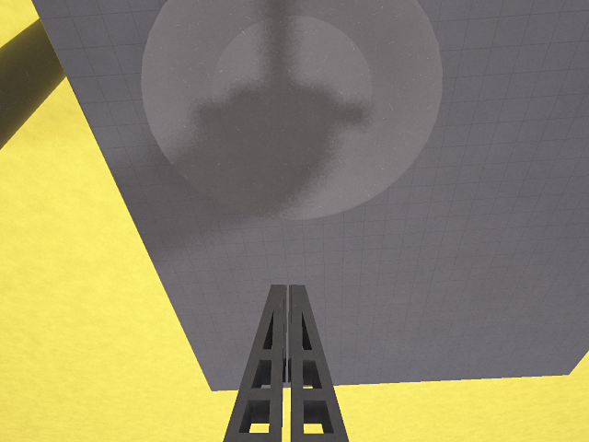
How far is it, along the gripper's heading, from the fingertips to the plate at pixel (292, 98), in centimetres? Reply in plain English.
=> 19.2 cm or so.
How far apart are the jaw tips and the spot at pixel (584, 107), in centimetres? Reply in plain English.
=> Close to 30.0 cm.
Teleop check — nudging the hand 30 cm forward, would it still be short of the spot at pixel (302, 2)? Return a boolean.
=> False
